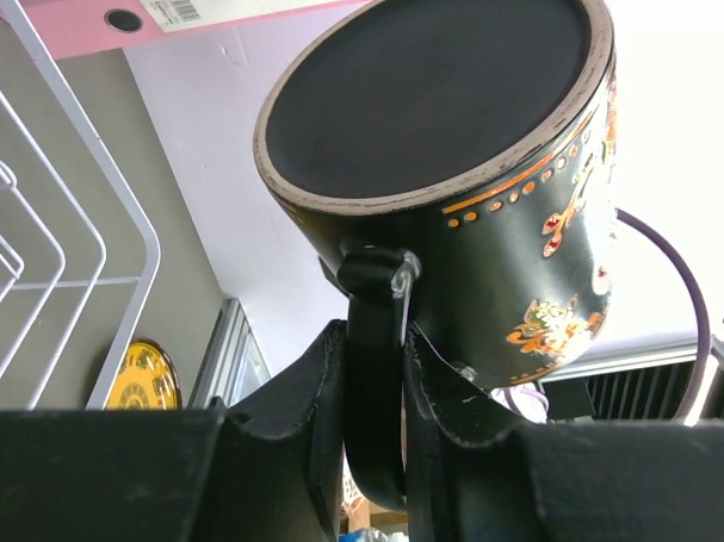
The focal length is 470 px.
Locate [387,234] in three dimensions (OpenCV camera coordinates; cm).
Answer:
(0.6, -0.8, 10.7)

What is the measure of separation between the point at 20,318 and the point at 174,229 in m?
0.307

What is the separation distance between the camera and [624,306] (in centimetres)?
88.3

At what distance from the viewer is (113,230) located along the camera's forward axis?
1.620 feet

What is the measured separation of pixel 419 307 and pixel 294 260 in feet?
2.234

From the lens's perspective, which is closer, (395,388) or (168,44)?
(395,388)

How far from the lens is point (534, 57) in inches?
4.17

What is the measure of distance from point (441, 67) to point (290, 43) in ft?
1.809

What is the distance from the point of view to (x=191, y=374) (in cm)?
62.1

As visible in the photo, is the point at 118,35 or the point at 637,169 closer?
the point at 118,35

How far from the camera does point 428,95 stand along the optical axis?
0.114 metres

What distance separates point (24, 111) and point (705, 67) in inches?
32.44

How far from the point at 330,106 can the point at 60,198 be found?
39.0 centimetres

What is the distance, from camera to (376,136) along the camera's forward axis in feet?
0.376

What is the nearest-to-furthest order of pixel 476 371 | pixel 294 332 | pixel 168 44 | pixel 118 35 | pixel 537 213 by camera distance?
pixel 537 213, pixel 476 371, pixel 118 35, pixel 168 44, pixel 294 332

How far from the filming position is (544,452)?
0.032 meters

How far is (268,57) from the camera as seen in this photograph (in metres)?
0.608

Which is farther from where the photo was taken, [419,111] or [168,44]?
[168,44]

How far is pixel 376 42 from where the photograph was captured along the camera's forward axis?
0.447ft

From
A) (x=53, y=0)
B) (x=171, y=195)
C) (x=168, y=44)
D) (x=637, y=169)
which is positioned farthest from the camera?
(x=637, y=169)

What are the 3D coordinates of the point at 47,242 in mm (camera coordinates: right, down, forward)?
(-265, -24, 392)

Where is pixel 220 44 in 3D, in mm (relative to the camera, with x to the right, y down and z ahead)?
(-182, -291, 596)

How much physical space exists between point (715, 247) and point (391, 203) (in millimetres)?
962
